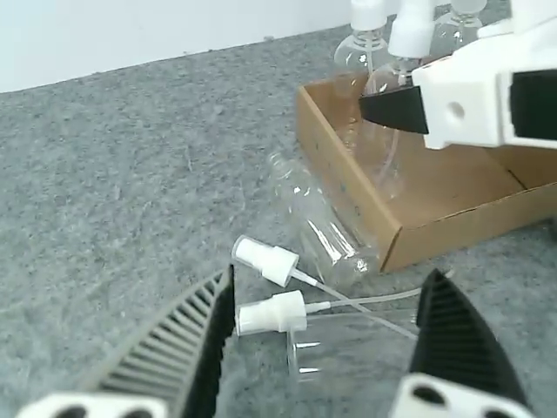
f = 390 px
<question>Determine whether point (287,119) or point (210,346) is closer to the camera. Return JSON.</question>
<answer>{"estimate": "point (210,346)"}</answer>
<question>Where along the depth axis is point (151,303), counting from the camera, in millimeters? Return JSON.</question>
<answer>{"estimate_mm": 226}</answer>
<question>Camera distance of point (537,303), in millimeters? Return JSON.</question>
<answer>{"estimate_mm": 225}</answer>
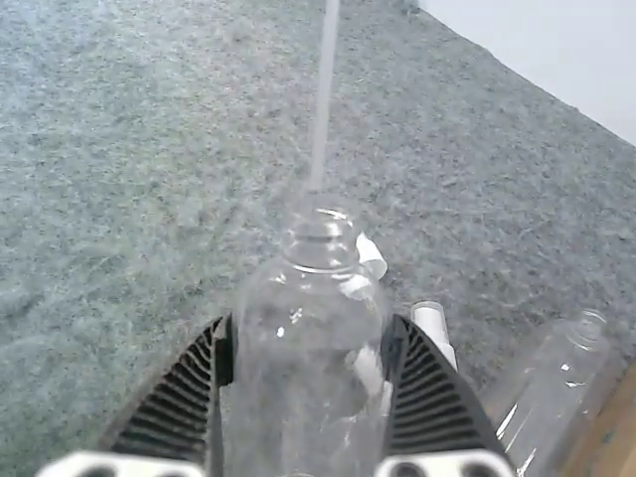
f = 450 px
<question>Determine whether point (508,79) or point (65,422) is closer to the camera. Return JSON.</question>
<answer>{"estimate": "point (65,422)"}</answer>
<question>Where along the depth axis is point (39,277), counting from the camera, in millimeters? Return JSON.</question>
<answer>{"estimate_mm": 227}</answer>
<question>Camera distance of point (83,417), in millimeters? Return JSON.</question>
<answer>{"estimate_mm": 194}</answer>
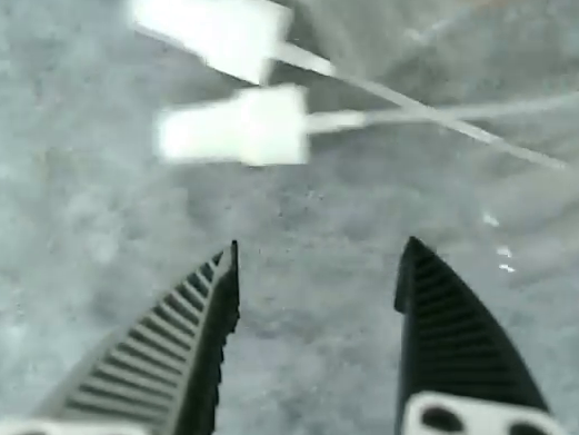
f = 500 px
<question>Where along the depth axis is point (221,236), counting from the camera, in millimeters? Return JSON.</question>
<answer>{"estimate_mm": 158}</answer>
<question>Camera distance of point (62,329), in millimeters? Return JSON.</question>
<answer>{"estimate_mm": 167}</answer>
